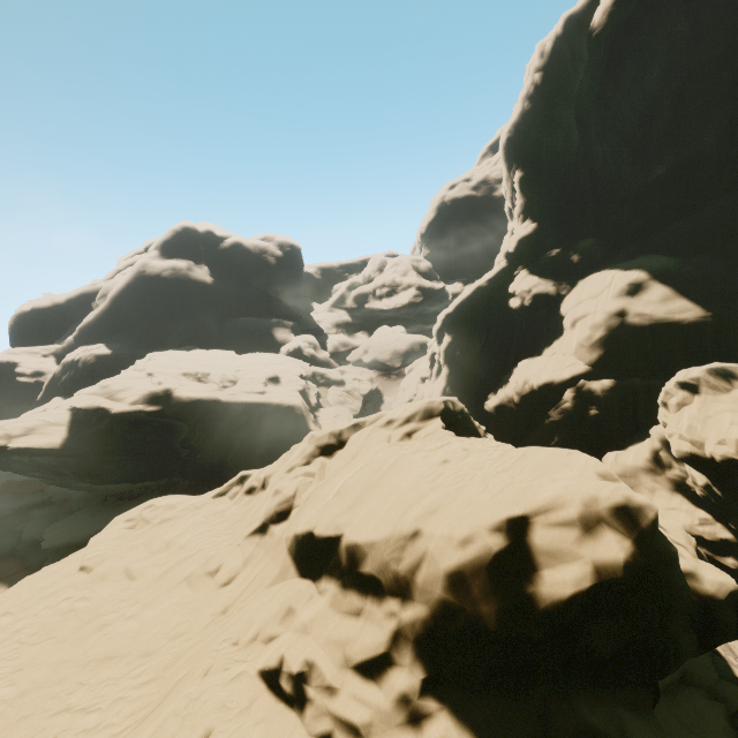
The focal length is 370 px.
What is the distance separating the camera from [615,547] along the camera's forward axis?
6664 millimetres

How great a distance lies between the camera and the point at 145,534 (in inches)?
579

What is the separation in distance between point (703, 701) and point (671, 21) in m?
42.1

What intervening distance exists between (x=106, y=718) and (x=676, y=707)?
17541 mm

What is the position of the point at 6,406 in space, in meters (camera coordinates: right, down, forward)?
(-58.85, 6.08, 59.88)

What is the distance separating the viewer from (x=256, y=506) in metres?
14.4

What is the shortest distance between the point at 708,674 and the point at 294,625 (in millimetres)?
17018

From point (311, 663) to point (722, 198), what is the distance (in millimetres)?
41252

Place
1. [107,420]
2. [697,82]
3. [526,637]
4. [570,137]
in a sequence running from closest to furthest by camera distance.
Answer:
[526,637] → [697,82] → [570,137] → [107,420]

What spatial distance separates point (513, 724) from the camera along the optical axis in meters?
6.56

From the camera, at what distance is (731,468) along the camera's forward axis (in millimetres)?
16109

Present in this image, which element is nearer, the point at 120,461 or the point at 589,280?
the point at 589,280

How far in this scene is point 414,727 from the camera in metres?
6.98

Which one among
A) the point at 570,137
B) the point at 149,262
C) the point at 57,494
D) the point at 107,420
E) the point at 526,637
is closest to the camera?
the point at 526,637

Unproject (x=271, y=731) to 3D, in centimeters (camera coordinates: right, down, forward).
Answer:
(-205, 761, 775)

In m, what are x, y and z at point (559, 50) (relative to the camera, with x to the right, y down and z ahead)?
(17.28, -28.87, 33.41)

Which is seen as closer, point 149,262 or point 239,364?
point 239,364

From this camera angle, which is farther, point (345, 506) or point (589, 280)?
point (589, 280)

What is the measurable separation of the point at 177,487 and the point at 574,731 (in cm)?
4757

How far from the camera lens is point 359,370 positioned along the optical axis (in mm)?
66312

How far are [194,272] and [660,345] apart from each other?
7466 cm

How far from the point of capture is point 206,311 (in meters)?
71.2

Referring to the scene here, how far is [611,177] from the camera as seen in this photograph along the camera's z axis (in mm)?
35531
